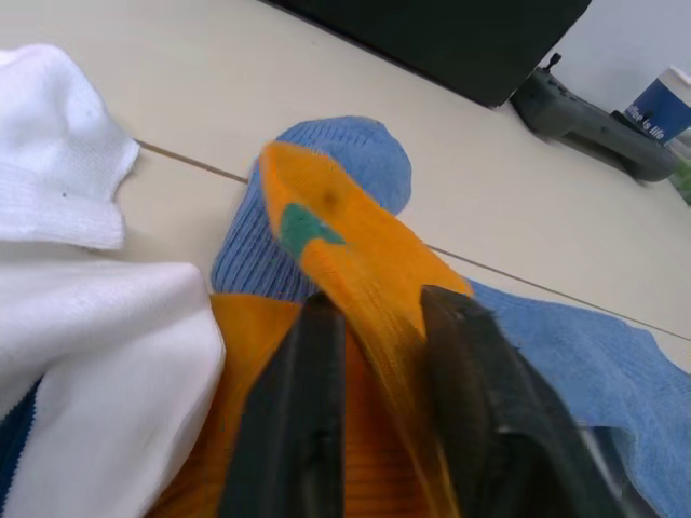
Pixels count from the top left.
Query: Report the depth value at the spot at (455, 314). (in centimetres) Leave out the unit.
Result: 7.6
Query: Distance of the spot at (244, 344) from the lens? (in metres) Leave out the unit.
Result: 0.112
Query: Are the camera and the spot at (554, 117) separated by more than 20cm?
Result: yes
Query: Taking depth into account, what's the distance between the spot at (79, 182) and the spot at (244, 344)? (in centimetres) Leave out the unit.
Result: 7.8
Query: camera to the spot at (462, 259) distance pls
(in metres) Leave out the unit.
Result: 0.228
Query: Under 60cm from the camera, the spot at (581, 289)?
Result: yes
